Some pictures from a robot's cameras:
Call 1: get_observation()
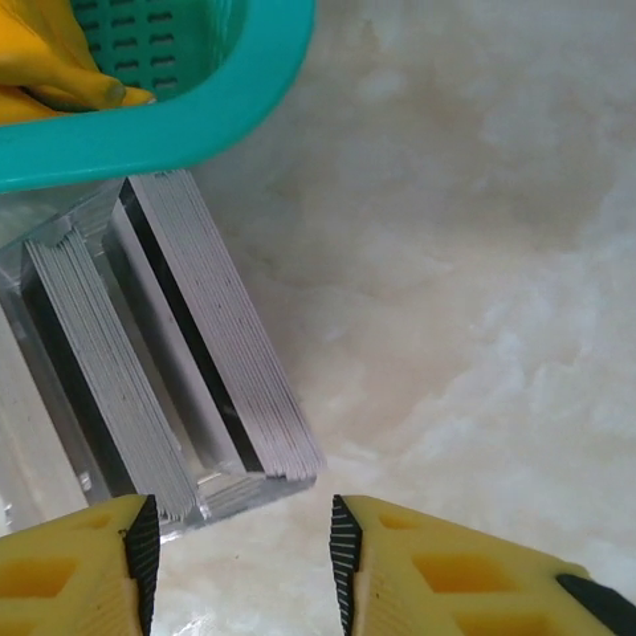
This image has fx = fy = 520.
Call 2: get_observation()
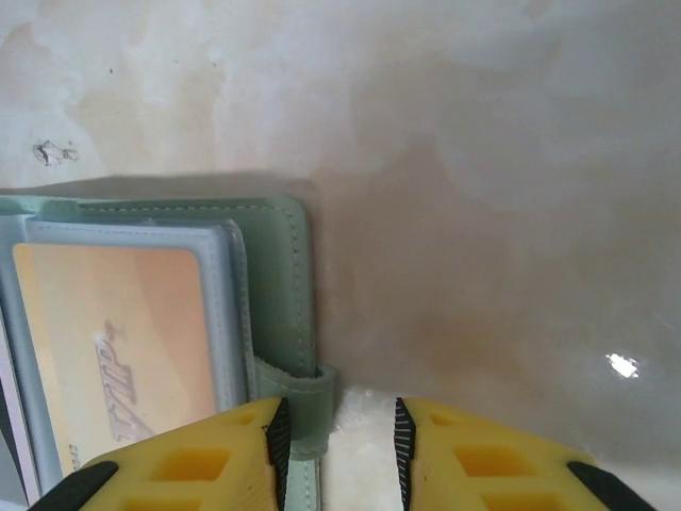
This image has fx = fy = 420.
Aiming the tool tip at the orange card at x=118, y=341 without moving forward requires 2.1in left and 0.5in up.
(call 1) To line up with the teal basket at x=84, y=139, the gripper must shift left.
